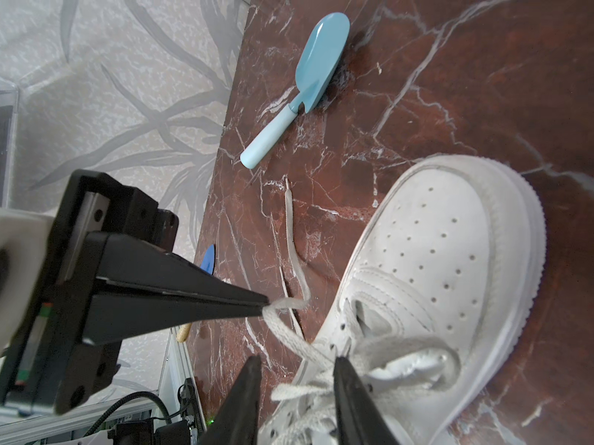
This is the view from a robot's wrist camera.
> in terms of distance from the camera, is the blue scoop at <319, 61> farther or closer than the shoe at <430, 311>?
farther
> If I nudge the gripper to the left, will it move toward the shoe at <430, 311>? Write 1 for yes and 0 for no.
0
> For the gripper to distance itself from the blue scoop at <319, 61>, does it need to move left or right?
left
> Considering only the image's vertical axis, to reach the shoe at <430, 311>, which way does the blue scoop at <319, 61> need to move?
down
